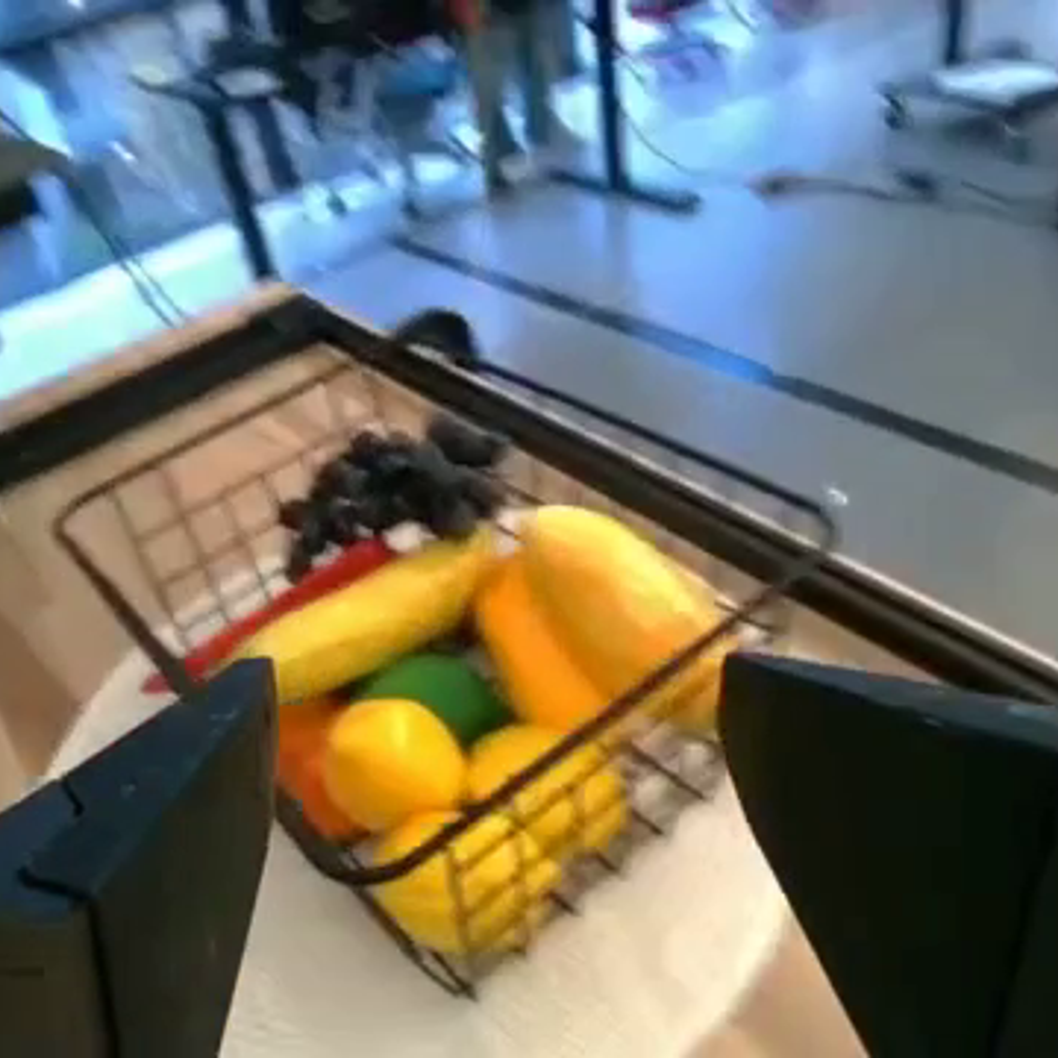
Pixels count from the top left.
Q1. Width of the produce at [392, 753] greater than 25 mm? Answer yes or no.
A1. yes

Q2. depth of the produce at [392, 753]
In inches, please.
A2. In camera coordinates, the produce at [392, 753] has a depth of 14.4 in.

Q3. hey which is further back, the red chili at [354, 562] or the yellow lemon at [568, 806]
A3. Comparing the red chili at [354, 562] with the yellow lemon at [568, 806], the object at greater depth is the red chili.

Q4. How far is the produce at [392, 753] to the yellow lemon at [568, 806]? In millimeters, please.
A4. The estimated distance from the yellow lemon at [568, 806] to the produce at [392, 753] is 72 mm.

